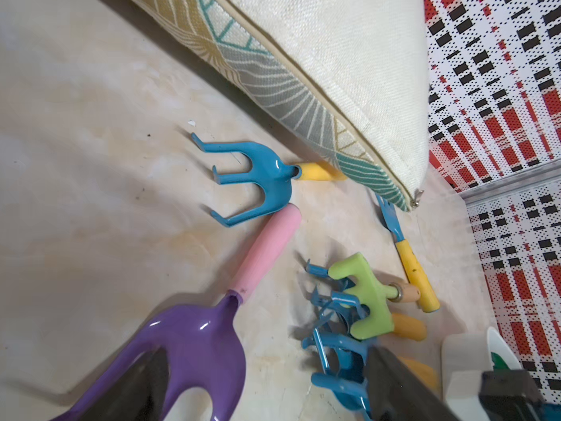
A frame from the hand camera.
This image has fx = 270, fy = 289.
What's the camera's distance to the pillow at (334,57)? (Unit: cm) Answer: 18 cm.
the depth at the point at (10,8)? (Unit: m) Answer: 0.16 m.
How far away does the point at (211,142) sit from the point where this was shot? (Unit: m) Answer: 0.24 m.
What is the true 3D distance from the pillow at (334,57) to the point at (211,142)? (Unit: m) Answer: 0.12 m.
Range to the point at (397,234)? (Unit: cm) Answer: 42 cm.
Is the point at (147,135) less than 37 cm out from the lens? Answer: Yes.
